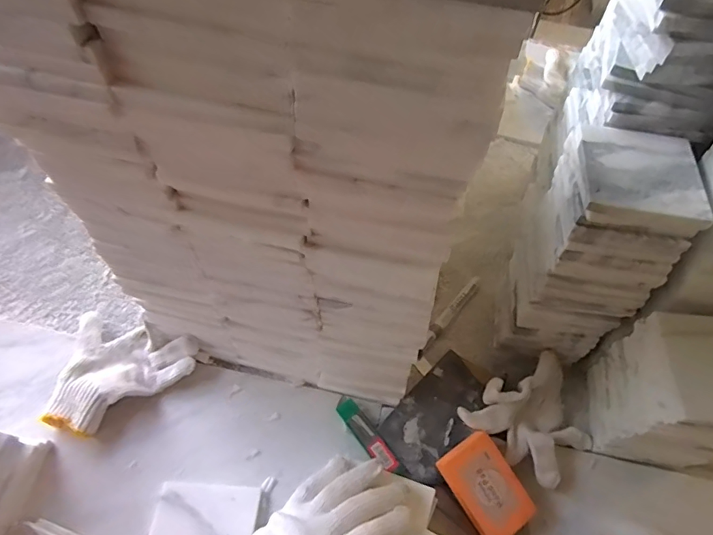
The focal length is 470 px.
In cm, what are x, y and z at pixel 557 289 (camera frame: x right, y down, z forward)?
(20.1, 2.2, 45.7)

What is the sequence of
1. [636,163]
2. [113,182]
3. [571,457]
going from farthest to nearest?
[571,457], [636,163], [113,182]

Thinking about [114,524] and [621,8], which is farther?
[114,524]

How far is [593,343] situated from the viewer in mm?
539

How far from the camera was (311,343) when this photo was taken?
509 mm

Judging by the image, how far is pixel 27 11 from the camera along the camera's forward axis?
0.239m

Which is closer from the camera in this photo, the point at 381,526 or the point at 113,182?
the point at 113,182

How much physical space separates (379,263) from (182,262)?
0.585ft

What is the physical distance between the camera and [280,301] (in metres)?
0.439

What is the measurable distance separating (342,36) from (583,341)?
0.470 metres

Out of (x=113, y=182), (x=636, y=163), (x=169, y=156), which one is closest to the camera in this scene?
(x=169, y=156)

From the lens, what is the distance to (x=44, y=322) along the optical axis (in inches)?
24.79

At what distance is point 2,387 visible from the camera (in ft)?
1.889

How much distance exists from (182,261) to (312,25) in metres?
0.268

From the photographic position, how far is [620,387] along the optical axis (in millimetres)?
477

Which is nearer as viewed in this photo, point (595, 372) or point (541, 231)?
point (541, 231)

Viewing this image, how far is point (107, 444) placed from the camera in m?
0.543

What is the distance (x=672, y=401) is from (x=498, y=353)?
22.7cm

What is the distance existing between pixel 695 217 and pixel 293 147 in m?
0.326

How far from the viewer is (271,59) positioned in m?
0.228

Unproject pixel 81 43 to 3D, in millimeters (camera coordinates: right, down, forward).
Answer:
(-137, -112, 246)

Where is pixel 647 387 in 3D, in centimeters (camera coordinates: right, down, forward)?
(27.4, 11.3, 42.5)
